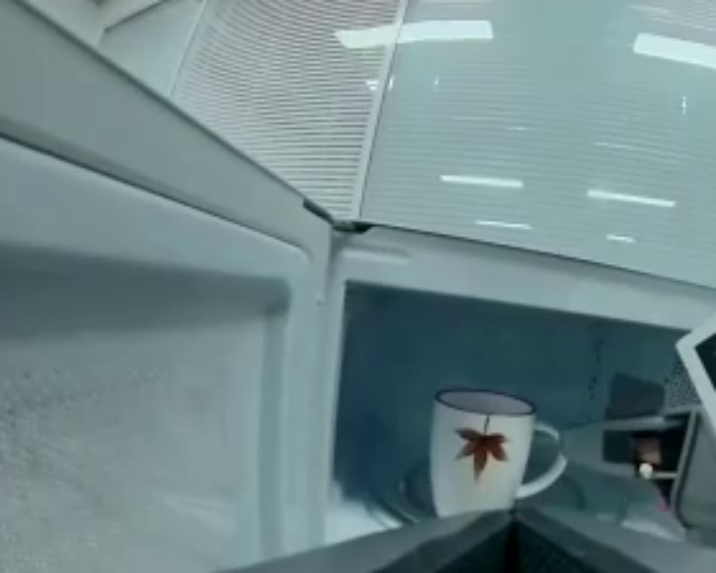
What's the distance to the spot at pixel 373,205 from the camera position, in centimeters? 116.4 centimeters from the camera.
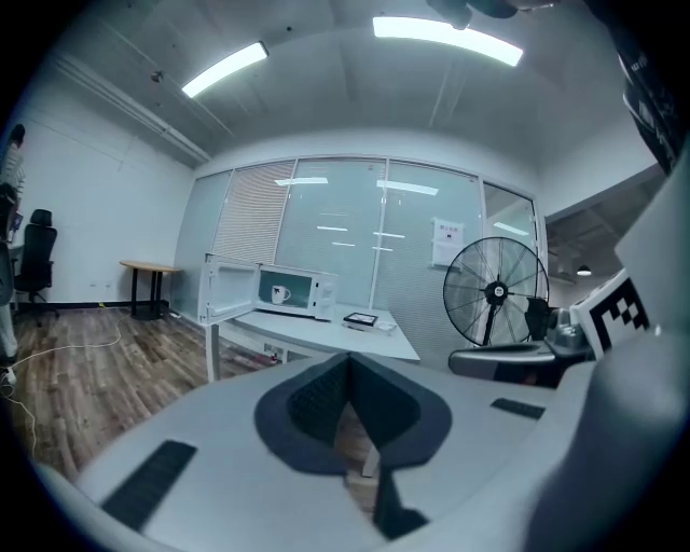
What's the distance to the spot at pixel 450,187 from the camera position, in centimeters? 146.8 centimeters from the camera.
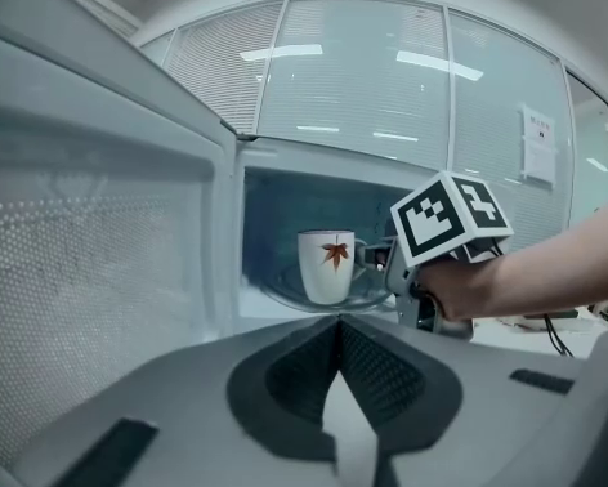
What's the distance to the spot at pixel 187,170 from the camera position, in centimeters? 12.3 centimeters from the camera.
